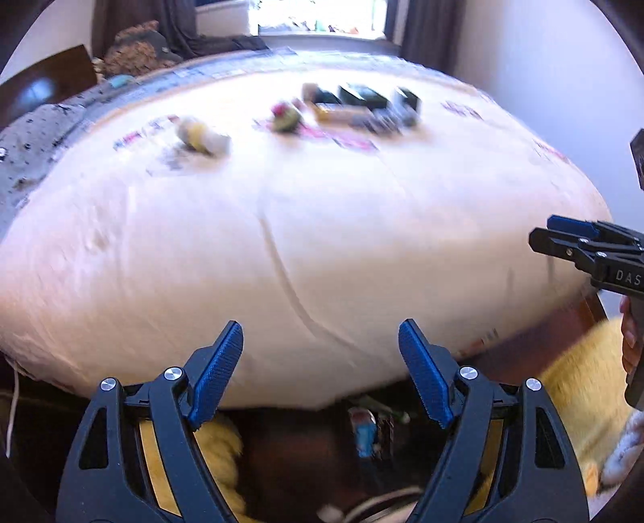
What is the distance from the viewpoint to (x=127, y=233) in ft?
0.470

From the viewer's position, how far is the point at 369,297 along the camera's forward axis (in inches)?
5.82

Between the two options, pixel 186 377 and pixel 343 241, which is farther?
pixel 343 241

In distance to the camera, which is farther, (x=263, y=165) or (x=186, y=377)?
(x=263, y=165)

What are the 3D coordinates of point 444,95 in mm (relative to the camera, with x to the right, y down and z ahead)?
(294, -398, 451)

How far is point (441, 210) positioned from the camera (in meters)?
0.167

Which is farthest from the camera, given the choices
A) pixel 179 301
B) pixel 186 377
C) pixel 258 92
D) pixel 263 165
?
pixel 258 92

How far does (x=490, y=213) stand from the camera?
17.2cm

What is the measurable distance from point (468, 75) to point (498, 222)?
6.373ft

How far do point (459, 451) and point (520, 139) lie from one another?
1.837 feet

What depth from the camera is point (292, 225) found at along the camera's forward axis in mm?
152

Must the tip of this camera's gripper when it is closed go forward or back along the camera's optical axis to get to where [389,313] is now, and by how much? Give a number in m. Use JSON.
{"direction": "forward", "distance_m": 0.022}

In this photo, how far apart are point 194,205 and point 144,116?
40.3cm

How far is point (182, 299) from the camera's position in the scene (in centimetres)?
13.0

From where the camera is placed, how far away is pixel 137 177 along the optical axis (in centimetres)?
18.5

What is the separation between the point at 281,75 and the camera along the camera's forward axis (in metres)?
0.450

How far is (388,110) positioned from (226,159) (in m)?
0.199

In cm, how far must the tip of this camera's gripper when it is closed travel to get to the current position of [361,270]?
4.0

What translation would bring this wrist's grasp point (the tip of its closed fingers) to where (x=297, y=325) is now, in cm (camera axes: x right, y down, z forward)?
(-1.5, 0.4, 1.3)

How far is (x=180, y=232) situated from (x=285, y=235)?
0.237 feet

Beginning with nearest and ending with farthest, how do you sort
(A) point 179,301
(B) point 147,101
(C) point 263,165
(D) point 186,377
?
(D) point 186,377 → (A) point 179,301 → (C) point 263,165 → (B) point 147,101

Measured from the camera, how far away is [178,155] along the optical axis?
205 mm

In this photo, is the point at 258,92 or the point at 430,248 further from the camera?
the point at 258,92

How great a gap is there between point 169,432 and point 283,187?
16.0cm

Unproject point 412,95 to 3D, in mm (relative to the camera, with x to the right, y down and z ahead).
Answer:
(121, -219, 264)

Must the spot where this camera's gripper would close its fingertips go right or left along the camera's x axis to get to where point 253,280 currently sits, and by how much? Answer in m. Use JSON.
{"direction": "left", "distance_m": 0.039}

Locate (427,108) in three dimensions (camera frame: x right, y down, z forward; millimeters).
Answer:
(183, -265, 347)
